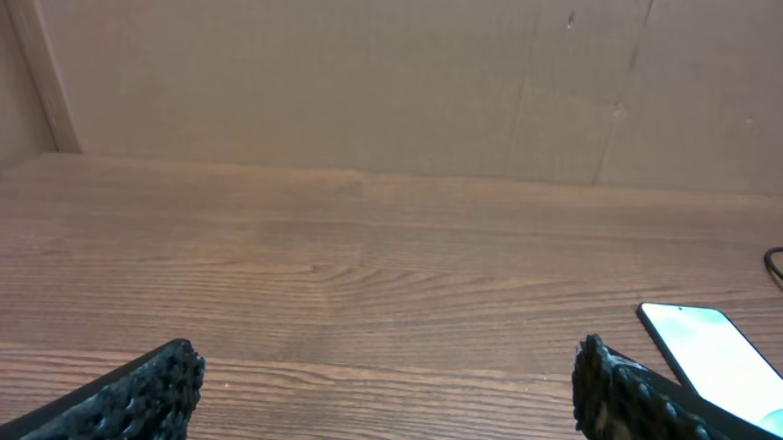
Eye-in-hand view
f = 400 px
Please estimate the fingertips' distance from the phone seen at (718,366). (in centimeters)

Around 34.3 centimeters.

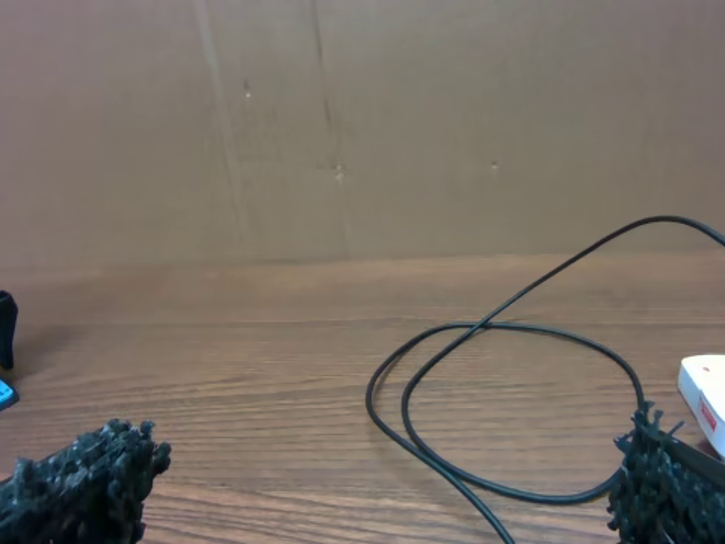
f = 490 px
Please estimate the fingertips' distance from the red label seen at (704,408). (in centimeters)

Around 28.4 centimeters.

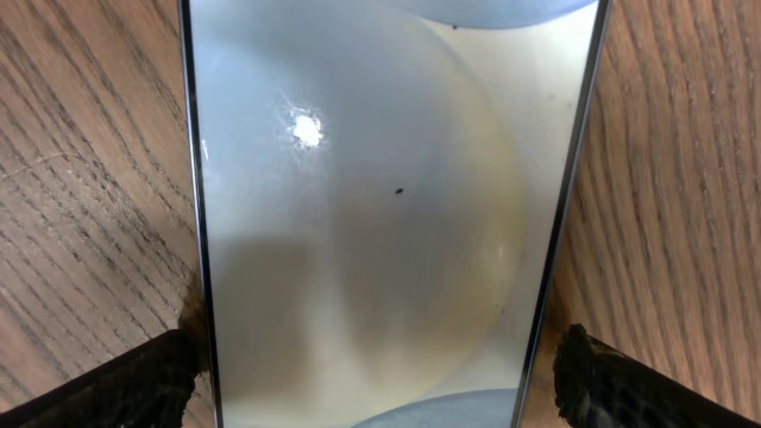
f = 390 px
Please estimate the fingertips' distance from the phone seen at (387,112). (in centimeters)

Around 5.7 centimeters.

